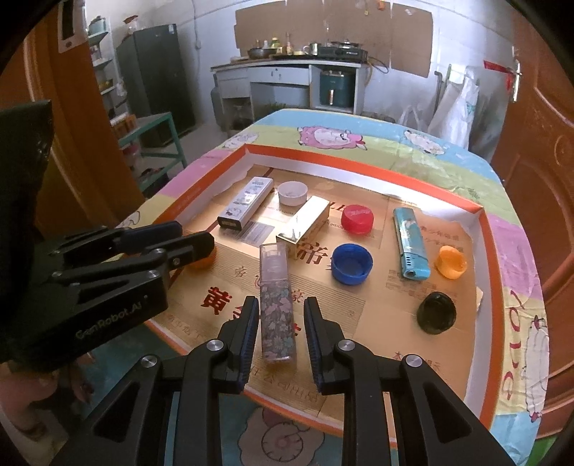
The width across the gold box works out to 0.9 in.
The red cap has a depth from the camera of 7.3 in.
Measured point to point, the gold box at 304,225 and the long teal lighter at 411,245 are 3.6 in apart.
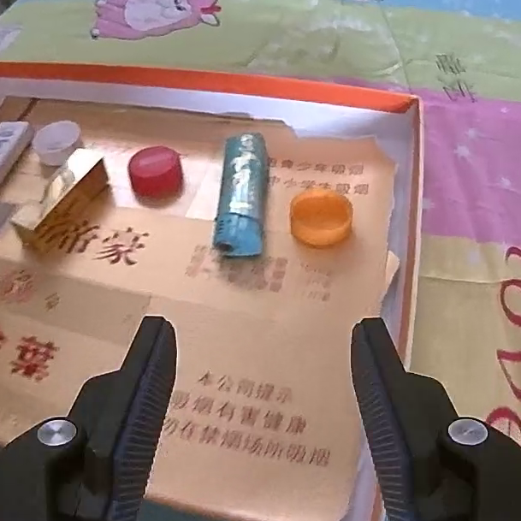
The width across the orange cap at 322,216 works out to 1.2 in.
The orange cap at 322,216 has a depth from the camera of 9.9 in.
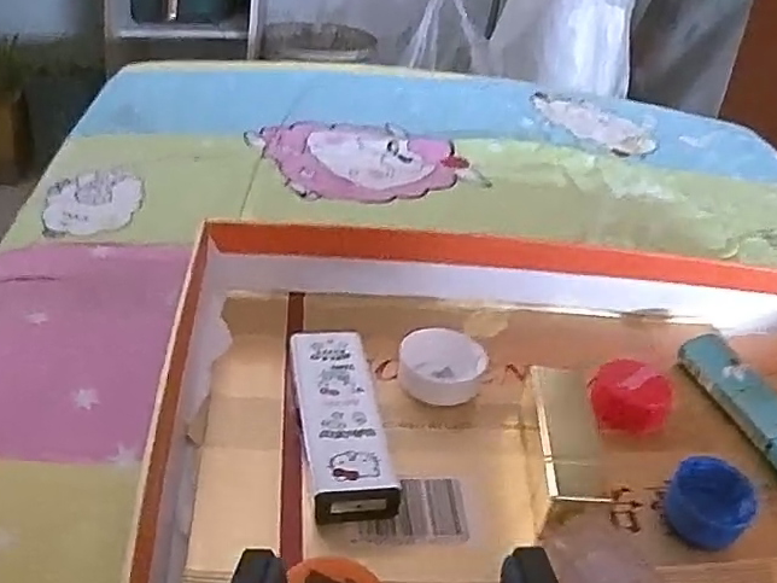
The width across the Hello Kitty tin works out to 0.9 in.
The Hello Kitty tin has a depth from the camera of 8.3 in.
